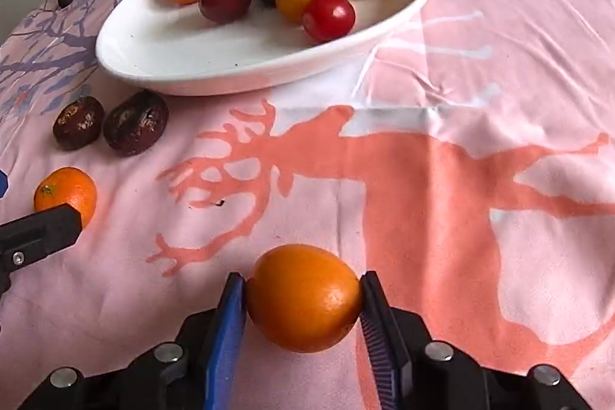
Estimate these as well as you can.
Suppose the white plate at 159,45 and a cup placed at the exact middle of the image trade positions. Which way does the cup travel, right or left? left
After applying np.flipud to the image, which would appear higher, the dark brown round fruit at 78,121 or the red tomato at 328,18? the dark brown round fruit
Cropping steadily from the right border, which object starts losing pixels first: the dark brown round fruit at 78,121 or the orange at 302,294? the orange
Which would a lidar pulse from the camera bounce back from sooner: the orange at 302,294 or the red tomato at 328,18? the orange
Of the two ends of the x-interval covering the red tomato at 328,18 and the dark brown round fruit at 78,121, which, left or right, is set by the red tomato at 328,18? right
